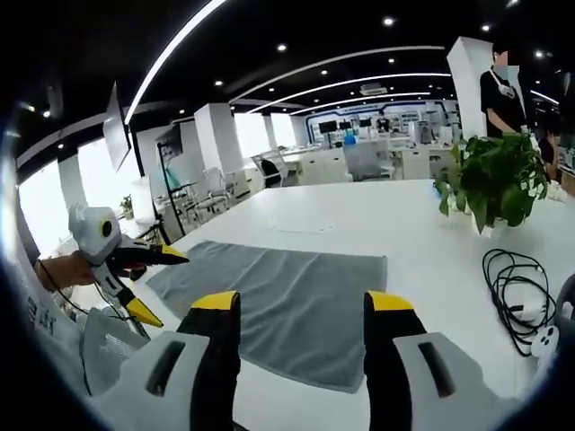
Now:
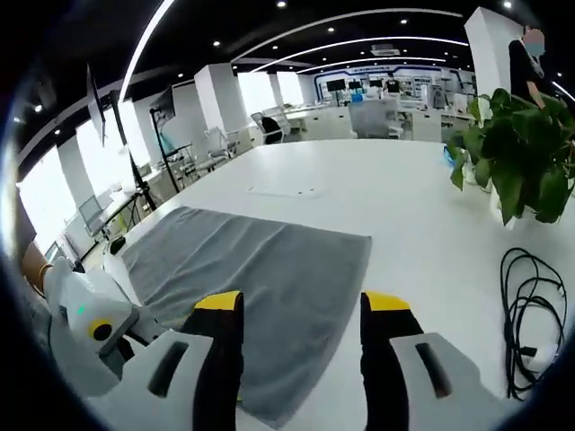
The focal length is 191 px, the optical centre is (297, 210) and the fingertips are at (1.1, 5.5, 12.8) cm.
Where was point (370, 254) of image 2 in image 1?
[387, 271]
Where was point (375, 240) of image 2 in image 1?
[389, 259]
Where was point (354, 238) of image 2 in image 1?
[373, 259]
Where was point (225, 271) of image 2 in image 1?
[272, 293]
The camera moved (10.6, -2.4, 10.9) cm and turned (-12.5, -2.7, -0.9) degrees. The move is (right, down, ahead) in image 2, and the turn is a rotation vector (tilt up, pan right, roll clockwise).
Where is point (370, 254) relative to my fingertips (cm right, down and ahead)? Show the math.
Match in image 1: (387, 271)
Lens distortion: too large to triangulate
Estimated depth ≈ 29.6 cm
Right of the camera ≈ 12.2 cm
Down from the camera ≈ 7.4 cm
From the fingertips = (right, down, depth) - fingertips = (12.2, 7.4, 29.6) - (1.1, 5.5, 12.8) = (11.1, 1.9, 16.8) cm
If I closed now, would that point be between the fingertips? no
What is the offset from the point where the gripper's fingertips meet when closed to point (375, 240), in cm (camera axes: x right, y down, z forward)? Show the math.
Match in image 1: (389, 259)
Lens distortion: too large to triangulate
Estimated depth ≈ 32.1 cm
Right of the camera ≈ 14.0 cm
Down from the camera ≈ 5.4 cm
From the fingertips = (right, down, depth) - fingertips = (14.0, 5.4, 32.1) - (1.1, 5.5, 12.8) = (12.9, -0.1, 19.3) cm
If I closed now, would that point be between the fingertips? no
